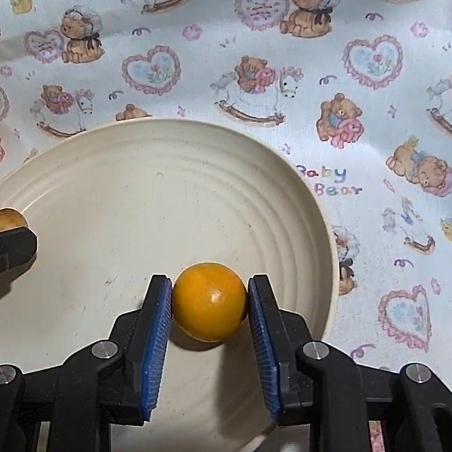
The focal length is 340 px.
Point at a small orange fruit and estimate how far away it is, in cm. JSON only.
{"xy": [209, 301], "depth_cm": 11.2}
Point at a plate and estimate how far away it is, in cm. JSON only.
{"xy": [110, 154], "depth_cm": 20.2}
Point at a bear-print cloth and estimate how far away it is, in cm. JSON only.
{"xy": [432, 98], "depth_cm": 16.4}
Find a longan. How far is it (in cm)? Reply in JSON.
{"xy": [7, 219], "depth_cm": 15.3}
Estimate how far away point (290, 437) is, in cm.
9.9
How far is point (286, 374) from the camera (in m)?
0.070
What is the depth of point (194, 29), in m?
0.173
